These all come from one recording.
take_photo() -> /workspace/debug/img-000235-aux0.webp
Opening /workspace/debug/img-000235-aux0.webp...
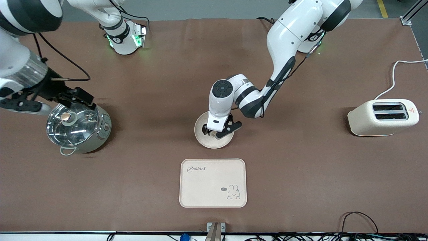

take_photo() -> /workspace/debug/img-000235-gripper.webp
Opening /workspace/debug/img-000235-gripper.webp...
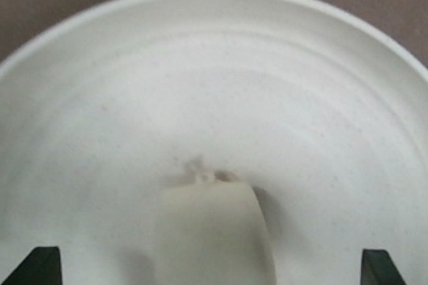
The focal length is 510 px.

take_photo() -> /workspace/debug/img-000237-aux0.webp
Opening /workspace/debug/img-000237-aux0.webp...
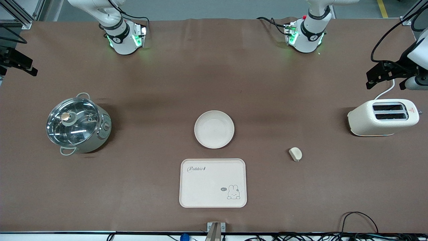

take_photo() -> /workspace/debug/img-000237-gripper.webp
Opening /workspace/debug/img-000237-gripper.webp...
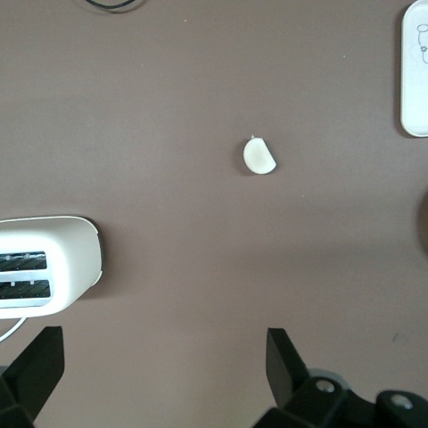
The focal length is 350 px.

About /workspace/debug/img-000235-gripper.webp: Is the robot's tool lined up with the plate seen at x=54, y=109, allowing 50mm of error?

no

